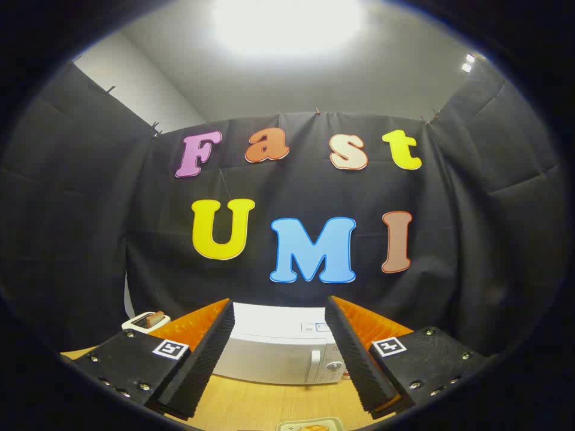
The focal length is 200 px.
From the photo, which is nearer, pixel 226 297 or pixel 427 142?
pixel 226 297

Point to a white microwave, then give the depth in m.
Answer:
[278, 353], 0.370 m

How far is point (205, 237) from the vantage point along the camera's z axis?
0.813m

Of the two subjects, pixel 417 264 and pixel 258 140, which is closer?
pixel 417 264

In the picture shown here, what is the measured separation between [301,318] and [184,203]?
0.779 metres

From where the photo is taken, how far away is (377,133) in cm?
87.9

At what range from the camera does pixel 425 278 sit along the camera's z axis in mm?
662

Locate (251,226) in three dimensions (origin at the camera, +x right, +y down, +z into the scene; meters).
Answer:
(-0.149, 0.053, 0.809)

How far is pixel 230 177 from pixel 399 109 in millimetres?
2273

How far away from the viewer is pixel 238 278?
2.489ft

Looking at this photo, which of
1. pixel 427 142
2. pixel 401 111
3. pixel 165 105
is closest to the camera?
pixel 427 142

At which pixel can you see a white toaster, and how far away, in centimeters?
[147,321], 43.3 centimeters

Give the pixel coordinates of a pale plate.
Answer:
(311, 424)

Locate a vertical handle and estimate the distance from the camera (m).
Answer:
(315, 367), 0.356 m

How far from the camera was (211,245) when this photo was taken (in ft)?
2.630

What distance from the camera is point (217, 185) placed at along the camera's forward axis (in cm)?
88.4

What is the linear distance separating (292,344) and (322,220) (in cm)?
53.9

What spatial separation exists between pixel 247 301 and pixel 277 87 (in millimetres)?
2282

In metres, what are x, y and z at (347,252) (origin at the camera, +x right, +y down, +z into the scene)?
(0.238, 0.164, 0.735)

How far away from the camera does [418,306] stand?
638 mm

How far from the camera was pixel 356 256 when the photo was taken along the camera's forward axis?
730 mm
